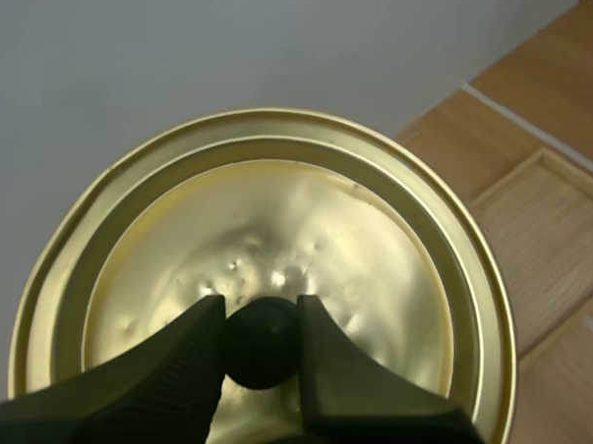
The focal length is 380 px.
Tell me the distance from the camera to the point at (118,32).
(A) 91.1cm
(B) 23.3cm
(C) 46.0cm
(B) 23.3cm
Quick sanity check: the point at (2,108) more than 13cm out from the camera?
(A) No
(B) Yes
(B) Yes
Give me the range from the camera to the point at (357,195).
(A) 14.7cm
(B) 8.9cm
(C) 24.1cm
(D) 5.4cm
(A) 14.7cm
How far does the point at (2,108) sit from the point at (449,326)?
(A) 118.1cm
(B) 12.8cm
(C) 56.2cm
(D) 26.8cm
(D) 26.8cm
Tell me the distance from the viewpoint to the point at (510,245).
(A) 76.4cm
(B) 45.2cm
(C) 218.9cm
(D) 129.4cm
(B) 45.2cm
Is the point at (326,75) further away from the camera than the point at (579,39)?
(A) Yes
(B) No
(B) No
